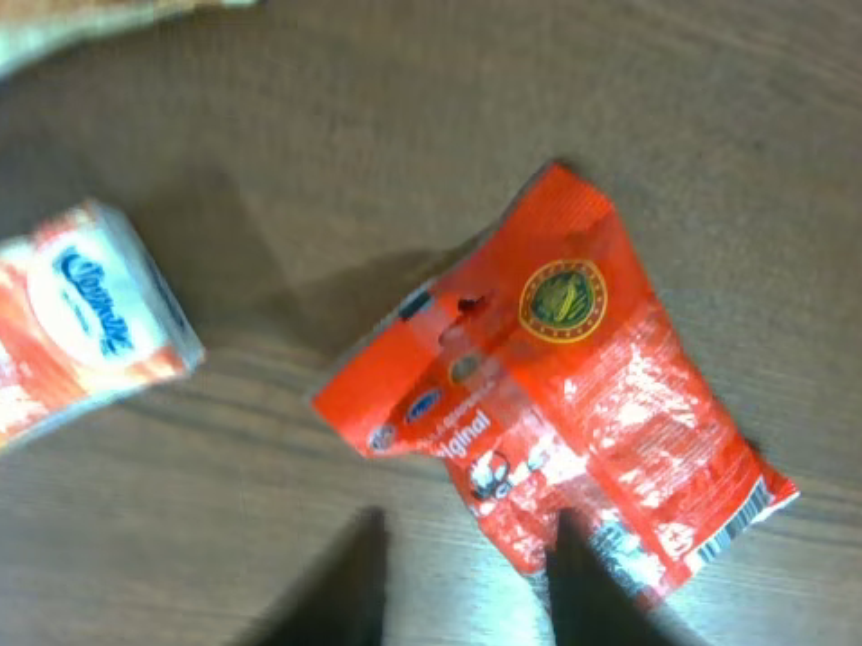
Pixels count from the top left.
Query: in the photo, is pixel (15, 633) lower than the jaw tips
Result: Yes.
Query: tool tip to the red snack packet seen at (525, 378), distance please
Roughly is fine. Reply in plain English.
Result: The gap is 9 cm.
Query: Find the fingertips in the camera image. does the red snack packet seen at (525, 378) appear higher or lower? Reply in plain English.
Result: The red snack packet seen at (525, 378) is higher in the camera image.
